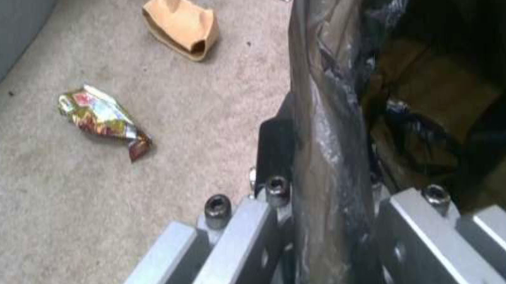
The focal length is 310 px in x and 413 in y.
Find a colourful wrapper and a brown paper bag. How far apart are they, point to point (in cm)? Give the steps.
Colourful wrapper: pixel (91, 109), depth: about 54.9 cm
Brown paper bag: pixel (185, 27), depth: about 68.3 cm
Difference across the image: about 18.5 cm
Depth difference = 68.3 - 54.9 = 13.4 cm
Straight-line distance = sqrt(difference across the image^2 + depth difference^2) = sqrt(18.5^2 + 13.4^2) = 22.8 cm
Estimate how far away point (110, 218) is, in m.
0.45
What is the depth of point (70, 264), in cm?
41.1
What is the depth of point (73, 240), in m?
0.43
